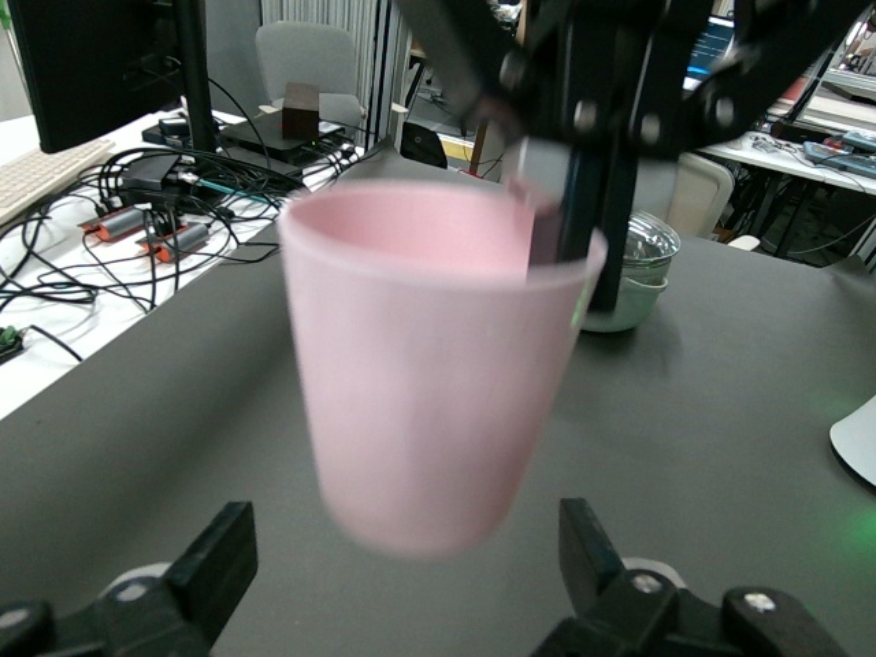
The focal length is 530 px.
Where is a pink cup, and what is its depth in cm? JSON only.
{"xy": [433, 342], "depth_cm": 15.8}
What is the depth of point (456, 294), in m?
0.150
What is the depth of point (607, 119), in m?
0.187
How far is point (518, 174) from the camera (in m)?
0.197
